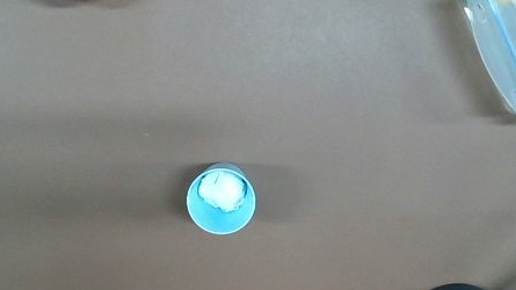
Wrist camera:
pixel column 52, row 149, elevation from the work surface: 0 inches.
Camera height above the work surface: 22 inches.
